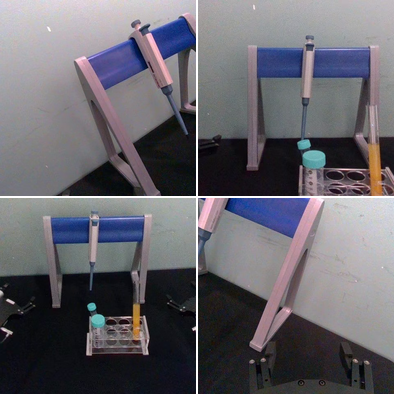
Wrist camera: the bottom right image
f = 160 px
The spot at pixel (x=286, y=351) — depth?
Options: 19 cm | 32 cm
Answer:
32 cm
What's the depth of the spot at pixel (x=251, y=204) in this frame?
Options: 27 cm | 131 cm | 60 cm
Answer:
27 cm
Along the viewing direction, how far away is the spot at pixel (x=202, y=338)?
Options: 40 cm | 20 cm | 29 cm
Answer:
29 cm
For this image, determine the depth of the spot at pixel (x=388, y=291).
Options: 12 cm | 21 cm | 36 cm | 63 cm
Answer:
36 cm
